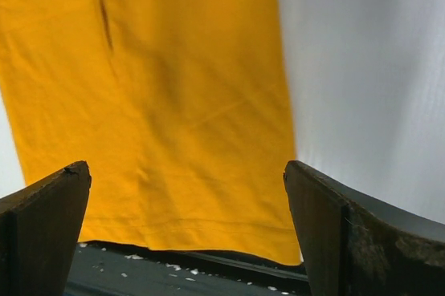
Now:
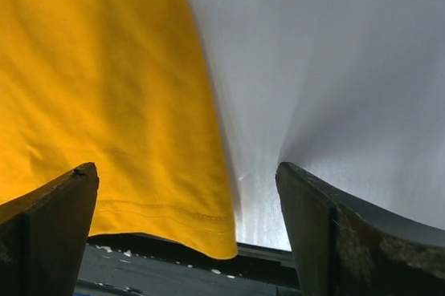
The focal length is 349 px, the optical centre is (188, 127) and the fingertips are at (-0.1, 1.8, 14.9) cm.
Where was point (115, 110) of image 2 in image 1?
[217, 146]
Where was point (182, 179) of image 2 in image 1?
[264, 200]
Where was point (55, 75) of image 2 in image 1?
[178, 117]
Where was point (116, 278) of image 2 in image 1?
out of view
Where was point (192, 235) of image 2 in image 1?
[267, 246]
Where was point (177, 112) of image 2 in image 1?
[267, 149]
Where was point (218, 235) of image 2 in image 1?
[290, 244]
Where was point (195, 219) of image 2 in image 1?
[272, 232]
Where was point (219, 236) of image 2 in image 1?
[291, 245]
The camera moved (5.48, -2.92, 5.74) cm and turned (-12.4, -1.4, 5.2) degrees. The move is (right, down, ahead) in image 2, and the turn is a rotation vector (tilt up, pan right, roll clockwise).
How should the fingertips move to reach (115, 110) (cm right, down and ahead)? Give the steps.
In image 1: (217, 146)
Lens distortion: small
Without the rotation = (217, 146) rotated by (12.4, 1.4, -5.2) degrees = (224, 67)
Shift in x = 224 - 115 = 109 px
Pixels from centre = 224 - 188 = 36 px
Depth = (focal length * move right - pixels from centre * move ahead) / shift = (349 * 5.48 - 36 * 5.74) / 109 = (1912.52 - 206.64) / 109 = 1705.88 / 109 = 15.7 cm
Right of the camera = (x - centre x) * depth / focal length = (115 - 188) * 15.7 / 349 = -3.3 cm
Down from the camera = (y - centre y) * depth / focal length = (110 - 127) * 15.7 / 349 = -0.8 cm
From the fingertips = (right, down, depth) - fingertips = (-3.3, -0.8, 15.7) - (-0.1, 1.8, 14.9) = (-3.2, -2.6, 0.8) cm
Between the fingers? no
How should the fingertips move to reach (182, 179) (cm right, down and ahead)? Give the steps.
In image 1: (264, 200)
Lens distortion: small
Without the rotation = (264, 200) rotated by (12.4, 1.4, -5.2) degrees = (274, 116)
Shift in x = 274 - 182 = 92 px
Pixels from centre = 274 - 188 = 86 px
Depth = (focal length * move right - pixels from centre * move ahead) / shift = (349 * 5.48 - 86 * 5.74) / 92 = (1912.52 - 493.64) / 92 = 1418.88 / 92 = 15.4 cm
Right of the camera = (x - centre x) * depth / focal length = (182 - 188) * 15.4 / 349 = -0.3 cm
Down from the camera = (y - centre y) * depth / focal length = (179 - 127) * 15.4 / 349 = 2.3 cm
From the fingertips = (right, down, depth) - fingertips = (-0.3, 2.3, 15.4) - (-0.1, 1.8, 14.9) = (-0.2, 0.5, 0.5) cm
Between the fingers? yes
